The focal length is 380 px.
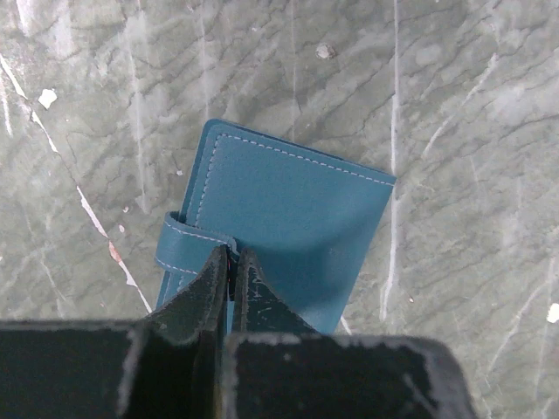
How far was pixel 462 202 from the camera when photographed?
0.167 m

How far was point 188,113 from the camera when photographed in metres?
0.150

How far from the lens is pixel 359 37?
0.147 m

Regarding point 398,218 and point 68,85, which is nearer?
point 68,85

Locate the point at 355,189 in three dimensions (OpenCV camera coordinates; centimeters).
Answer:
(2.9, -0.7, 14.8)

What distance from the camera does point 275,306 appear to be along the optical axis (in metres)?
0.088

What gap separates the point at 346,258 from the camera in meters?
0.155

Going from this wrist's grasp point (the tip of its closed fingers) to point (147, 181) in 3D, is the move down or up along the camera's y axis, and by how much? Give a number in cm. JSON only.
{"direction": "up", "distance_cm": 3.0}

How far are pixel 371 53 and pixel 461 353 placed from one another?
0.145 m

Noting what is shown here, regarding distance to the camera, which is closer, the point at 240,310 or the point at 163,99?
the point at 240,310

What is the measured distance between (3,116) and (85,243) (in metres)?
0.062

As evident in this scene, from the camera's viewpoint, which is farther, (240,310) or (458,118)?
(458,118)

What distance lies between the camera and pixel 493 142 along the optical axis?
6.34 inches

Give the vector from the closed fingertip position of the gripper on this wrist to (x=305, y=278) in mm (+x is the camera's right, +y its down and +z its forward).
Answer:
(27, 9, 6)

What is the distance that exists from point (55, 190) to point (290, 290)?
10.8 cm

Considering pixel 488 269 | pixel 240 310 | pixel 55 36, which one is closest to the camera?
pixel 240 310

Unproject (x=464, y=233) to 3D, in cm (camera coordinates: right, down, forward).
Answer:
(8.1, 1.1, 17.1)

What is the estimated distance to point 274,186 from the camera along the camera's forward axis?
0.144 m

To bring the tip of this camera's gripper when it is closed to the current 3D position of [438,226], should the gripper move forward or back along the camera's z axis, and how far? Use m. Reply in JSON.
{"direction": "forward", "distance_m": 0.021}

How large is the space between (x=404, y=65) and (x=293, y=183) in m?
0.064

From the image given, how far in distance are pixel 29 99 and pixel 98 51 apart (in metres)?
0.035

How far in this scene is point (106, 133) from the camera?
15.0 centimetres

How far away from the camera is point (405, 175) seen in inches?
6.39

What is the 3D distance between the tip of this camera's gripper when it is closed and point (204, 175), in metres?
0.034

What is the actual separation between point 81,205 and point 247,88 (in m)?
0.086

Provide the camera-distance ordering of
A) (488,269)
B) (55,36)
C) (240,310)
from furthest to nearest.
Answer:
(488,269), (55,36), (240,310)

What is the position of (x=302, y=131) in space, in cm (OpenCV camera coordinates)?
(0.9, -3.2, 15.5)
